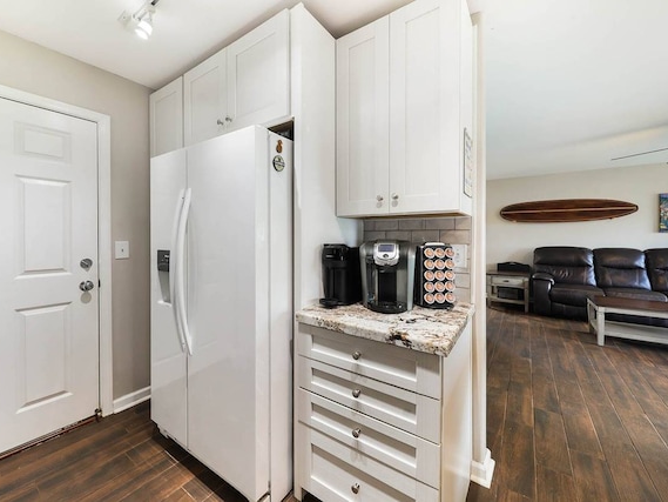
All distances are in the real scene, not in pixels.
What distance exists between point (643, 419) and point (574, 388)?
0.45m

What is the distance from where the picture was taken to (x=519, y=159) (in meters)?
4.57

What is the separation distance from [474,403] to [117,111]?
114 inches

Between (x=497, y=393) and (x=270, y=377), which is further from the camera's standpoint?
(x=497, y=393)

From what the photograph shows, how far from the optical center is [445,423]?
3.41 feet

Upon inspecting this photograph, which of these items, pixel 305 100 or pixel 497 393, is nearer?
pixel 305 100

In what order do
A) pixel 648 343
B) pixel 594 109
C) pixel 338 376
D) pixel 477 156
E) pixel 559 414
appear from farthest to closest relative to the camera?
1. pixel 648 343
2. pixel 594 109
3. pixel 559 414
4. pixel 477 156
5. pixel 338 376

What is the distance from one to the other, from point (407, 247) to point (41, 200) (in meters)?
2.11

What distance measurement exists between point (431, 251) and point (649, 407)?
7.78 feet

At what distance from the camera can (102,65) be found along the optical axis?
73.9 inches

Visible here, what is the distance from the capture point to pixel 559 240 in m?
5.42

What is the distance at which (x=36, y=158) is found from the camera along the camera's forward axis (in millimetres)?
1662

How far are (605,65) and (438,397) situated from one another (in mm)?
2614

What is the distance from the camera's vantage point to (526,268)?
5474 millimetres

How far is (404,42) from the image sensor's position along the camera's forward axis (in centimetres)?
140

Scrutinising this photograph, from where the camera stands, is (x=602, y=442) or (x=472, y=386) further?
(x=602, y=442)

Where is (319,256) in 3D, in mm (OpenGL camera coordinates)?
(-76, -29, -1502)

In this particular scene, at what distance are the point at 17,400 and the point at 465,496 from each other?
245 cm

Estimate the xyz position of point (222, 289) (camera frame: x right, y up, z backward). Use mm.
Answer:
(-522, -179, -1357)

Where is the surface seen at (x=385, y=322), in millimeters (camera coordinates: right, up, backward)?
(200, -282, -1185)

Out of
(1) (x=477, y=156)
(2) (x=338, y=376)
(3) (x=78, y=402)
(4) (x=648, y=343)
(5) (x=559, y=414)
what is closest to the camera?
(2) (x=338, y=376)

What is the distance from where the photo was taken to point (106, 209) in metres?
1.94

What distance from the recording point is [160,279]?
1.67 m
